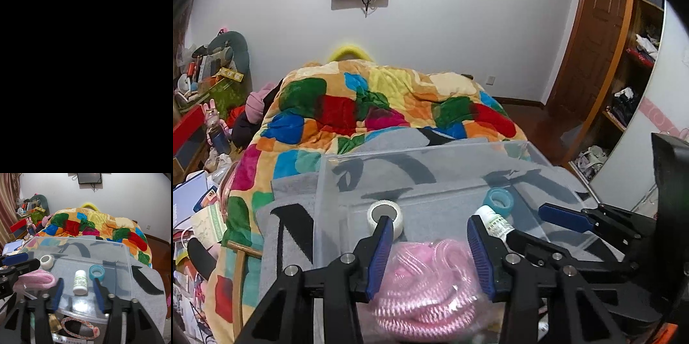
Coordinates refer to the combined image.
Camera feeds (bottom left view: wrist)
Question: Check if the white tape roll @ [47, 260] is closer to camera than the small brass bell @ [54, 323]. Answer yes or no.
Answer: No

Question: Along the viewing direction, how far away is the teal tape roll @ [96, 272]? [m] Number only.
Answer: 0.192

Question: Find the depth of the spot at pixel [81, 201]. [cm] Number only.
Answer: 126.9

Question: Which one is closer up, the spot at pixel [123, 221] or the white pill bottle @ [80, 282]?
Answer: white pill bottle @ [80, 282]

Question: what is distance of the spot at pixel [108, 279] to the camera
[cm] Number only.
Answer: 18.8

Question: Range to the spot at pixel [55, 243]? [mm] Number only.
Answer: 209

